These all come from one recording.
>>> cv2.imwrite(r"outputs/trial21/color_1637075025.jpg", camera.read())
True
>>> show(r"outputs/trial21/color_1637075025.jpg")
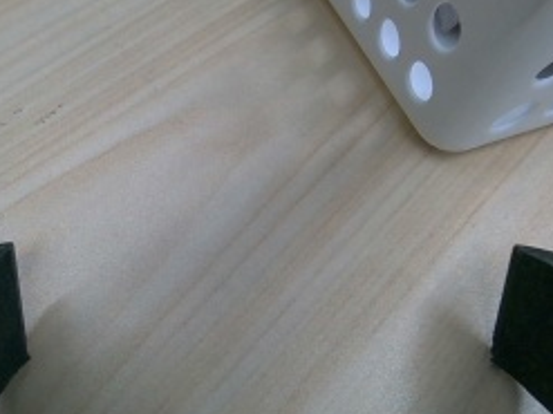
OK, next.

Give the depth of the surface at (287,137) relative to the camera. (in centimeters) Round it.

Somewhere near 12 cm.

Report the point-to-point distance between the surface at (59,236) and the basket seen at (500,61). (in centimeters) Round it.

Around 9 cm, point to point.

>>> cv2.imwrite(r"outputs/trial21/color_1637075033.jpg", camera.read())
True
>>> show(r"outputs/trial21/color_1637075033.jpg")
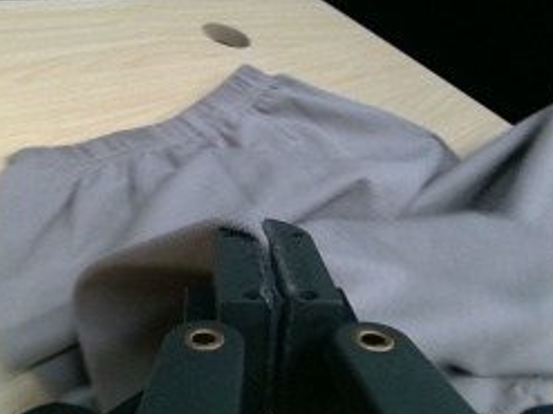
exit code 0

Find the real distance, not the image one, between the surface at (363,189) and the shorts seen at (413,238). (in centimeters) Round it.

I get 5 cm.

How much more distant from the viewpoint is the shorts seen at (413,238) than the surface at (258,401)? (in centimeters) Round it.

Around 21 cm, I think.

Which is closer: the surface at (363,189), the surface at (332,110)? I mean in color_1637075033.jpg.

The surface at (363,189) is closer.

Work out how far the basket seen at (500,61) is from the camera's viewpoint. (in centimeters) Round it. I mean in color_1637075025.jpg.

Depth: 9 cm.

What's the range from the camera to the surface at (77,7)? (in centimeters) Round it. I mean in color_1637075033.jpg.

42 cm from the camera.

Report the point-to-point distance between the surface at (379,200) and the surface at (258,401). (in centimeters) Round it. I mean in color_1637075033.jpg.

Somewhere around 25 cm.

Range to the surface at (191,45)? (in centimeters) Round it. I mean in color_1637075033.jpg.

I'd say 44 cm.

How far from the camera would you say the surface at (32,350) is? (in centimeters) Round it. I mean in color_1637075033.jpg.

Roughly 18 cm from the viewpoint.

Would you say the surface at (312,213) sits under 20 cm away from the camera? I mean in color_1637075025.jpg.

Yes

